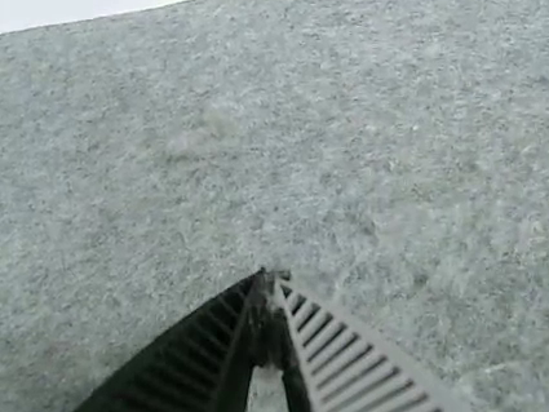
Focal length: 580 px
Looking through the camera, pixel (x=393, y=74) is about 0.312 meters away.
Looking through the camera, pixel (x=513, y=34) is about 0.316 meters away.
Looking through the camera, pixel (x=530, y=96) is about 0.279 meters away.
